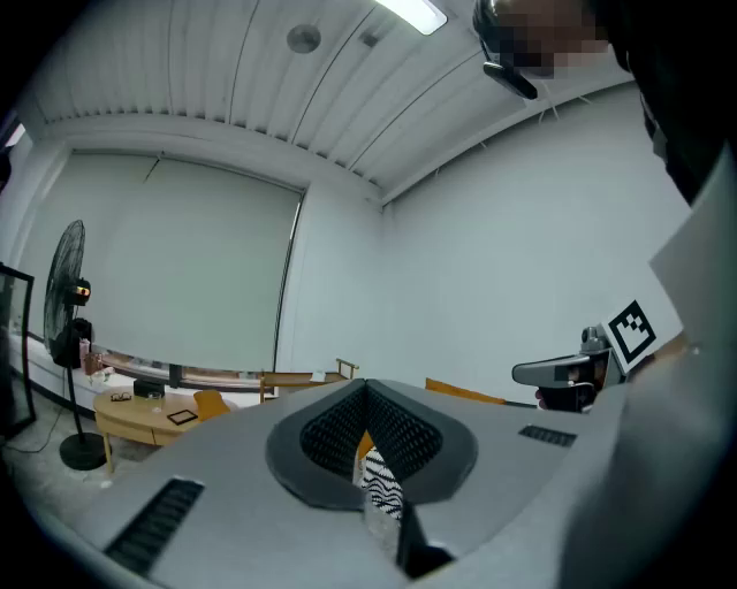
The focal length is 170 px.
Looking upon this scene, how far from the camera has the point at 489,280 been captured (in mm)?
1102

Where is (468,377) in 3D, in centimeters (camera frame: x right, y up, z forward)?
(75.2, -61.5, 111.0)

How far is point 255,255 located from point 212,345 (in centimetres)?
86.9

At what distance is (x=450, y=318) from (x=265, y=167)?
2288 millimetres

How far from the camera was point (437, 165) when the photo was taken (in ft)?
4.754

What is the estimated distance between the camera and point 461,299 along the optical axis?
1.264 m

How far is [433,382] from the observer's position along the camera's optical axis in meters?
1.118

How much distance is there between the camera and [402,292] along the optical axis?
5.744 feet

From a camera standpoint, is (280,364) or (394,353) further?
(394,353)

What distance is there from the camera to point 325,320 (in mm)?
1557

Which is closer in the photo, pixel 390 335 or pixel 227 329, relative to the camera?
pixel 227 329

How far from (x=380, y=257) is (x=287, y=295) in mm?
1125

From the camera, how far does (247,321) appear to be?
1326mm

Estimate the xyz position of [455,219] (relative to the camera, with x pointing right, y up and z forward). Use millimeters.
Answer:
(788, 675, 1372)

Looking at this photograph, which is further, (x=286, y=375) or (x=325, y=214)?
(x=325, y=214)

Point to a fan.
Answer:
(63,311)

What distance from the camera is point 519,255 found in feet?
3.100

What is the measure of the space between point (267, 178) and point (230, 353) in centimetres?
177.4
